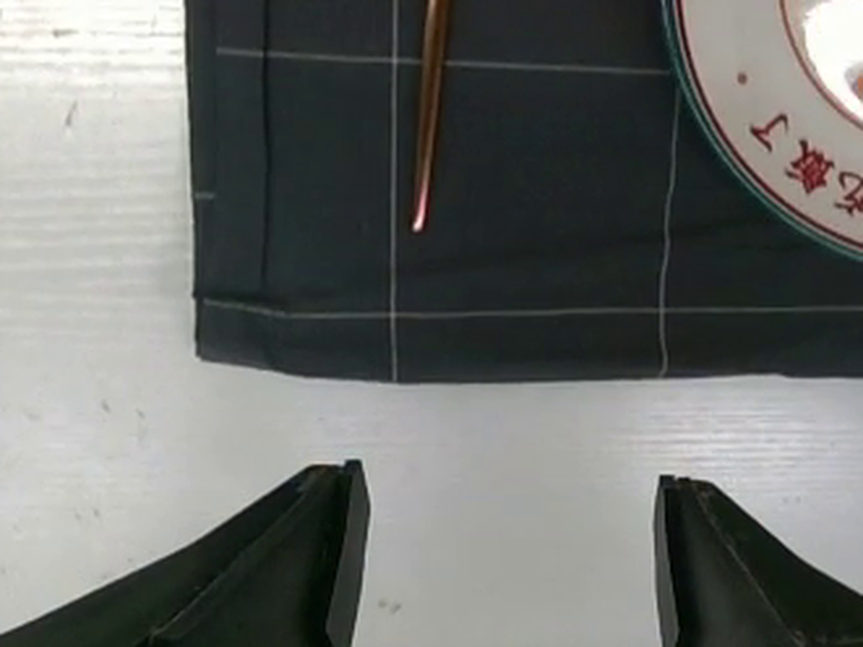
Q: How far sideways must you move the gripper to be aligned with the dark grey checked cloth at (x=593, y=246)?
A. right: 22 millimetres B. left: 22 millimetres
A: A
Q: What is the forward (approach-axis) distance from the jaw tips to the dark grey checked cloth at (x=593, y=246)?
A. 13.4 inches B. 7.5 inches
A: B
